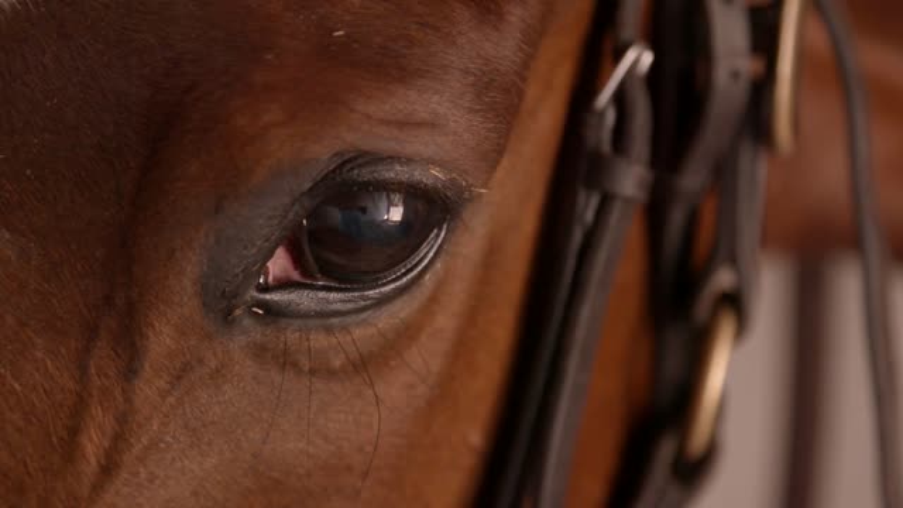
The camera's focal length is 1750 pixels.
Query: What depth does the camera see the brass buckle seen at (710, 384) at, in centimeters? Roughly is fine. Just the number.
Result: 46
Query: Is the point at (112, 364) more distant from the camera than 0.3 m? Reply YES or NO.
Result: YES
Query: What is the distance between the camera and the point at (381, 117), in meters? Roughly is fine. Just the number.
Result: 0.37
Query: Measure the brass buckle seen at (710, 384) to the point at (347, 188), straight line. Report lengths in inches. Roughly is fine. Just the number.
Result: 5
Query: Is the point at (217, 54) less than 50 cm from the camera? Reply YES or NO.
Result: YES
